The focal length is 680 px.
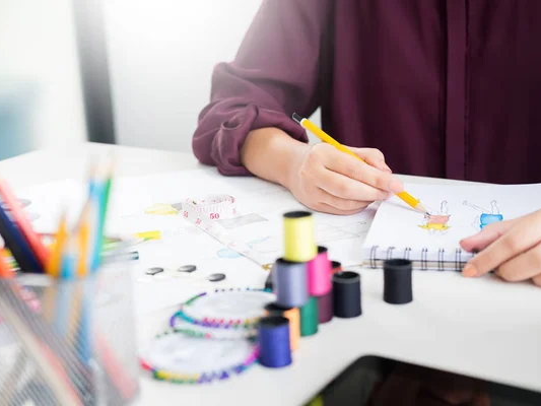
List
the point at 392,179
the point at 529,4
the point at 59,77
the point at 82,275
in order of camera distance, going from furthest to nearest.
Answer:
the point at 59,77, the point at 529,4, the point at 392,179, the point at 82,275

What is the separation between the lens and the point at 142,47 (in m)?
2.48

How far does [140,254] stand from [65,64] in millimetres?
2013

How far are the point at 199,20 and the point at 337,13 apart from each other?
1.09 metres

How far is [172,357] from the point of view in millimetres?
484

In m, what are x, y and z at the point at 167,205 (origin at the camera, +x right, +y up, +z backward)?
(-0.13, 0.00, -0.89)

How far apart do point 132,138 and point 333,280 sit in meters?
2.21

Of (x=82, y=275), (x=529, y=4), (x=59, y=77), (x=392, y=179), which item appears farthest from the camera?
(x=59, y=77)

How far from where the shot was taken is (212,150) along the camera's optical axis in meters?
1.08

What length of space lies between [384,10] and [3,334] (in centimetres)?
101

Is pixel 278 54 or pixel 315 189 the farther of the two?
pixel 278 54

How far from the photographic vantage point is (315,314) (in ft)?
1.71

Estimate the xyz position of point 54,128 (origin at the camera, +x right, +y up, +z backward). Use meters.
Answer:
(-0.80, 0.28, -2.52)

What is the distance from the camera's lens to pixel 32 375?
38 cm

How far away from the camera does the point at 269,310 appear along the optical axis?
1.63ft

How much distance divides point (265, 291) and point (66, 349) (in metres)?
0.22

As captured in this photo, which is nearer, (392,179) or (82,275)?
(82,275)

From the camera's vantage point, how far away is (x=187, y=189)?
38.1 inches

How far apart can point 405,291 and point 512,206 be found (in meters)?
0.27

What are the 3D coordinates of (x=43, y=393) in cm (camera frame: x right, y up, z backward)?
(-13, -11, -38)

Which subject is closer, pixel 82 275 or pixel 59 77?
pixel 82 275

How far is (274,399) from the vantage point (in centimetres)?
44

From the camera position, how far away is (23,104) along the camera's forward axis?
93.2 inches
